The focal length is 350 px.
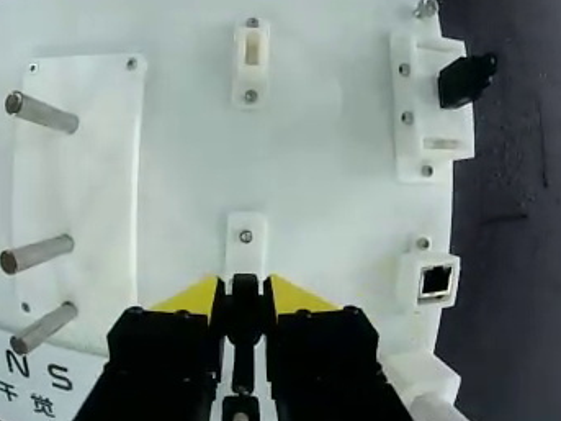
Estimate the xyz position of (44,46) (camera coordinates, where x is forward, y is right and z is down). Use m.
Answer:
(0.121, -0.110, -0.072)

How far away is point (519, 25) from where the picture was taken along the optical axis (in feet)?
0.52

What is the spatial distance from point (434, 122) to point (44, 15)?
18.5 centimetres

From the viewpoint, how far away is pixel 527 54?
0.524 ft

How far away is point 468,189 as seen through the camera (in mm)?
159

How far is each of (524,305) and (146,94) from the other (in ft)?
0.78

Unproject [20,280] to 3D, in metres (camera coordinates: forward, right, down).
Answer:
(0.125, -0.118, 0.038)

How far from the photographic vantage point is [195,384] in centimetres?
6.7

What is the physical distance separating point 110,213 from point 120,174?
16 millimetres

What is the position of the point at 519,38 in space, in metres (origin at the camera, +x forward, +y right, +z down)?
(0.158, 0.153, -0.098)

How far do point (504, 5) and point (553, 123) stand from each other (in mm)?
81

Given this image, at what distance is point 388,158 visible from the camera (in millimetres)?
143

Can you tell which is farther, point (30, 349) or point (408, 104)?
point (408, 104)

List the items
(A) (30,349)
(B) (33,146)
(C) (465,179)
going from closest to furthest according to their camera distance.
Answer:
1. (A) (30,349)
2. (B) (33,146)
3. (C) (465,179)

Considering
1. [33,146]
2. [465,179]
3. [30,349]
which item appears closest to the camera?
[30,349]

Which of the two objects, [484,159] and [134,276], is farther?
[484,159]

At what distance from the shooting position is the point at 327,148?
140 millimetres

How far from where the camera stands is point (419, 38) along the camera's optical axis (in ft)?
0.40

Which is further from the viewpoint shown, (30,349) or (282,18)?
(282,18)

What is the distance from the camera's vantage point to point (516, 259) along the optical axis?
0.17m

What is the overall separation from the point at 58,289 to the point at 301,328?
0.355 ft

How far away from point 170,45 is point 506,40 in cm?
18.9

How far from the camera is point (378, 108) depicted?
0.461ft
